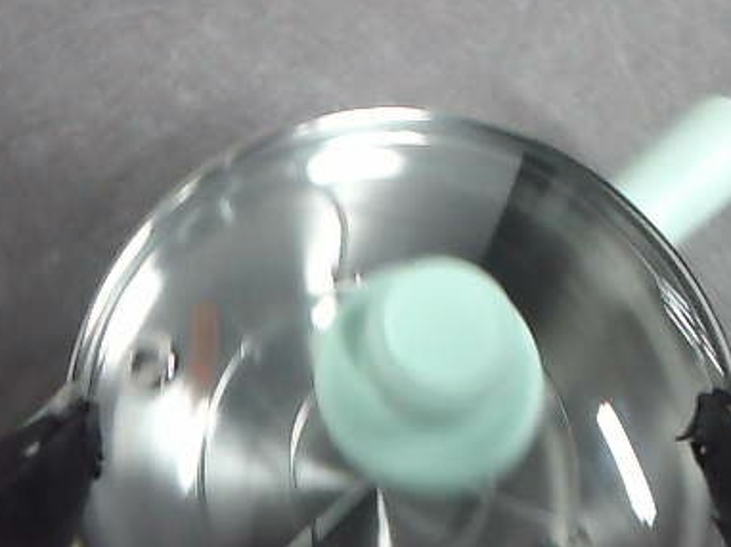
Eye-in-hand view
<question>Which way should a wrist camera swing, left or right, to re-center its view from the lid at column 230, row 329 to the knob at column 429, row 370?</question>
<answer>Right.</answer>
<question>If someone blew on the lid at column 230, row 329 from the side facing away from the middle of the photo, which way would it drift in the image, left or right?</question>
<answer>Right.</answer>
